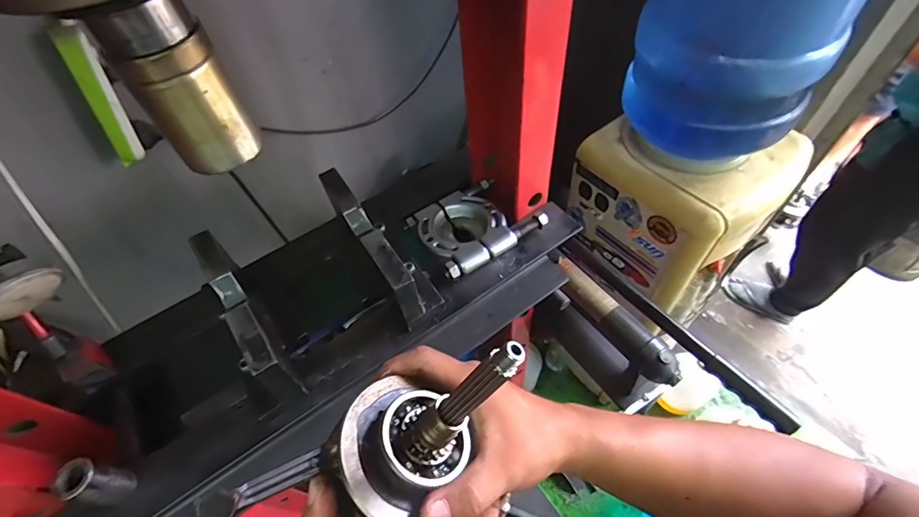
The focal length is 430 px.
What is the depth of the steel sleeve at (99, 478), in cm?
34.9
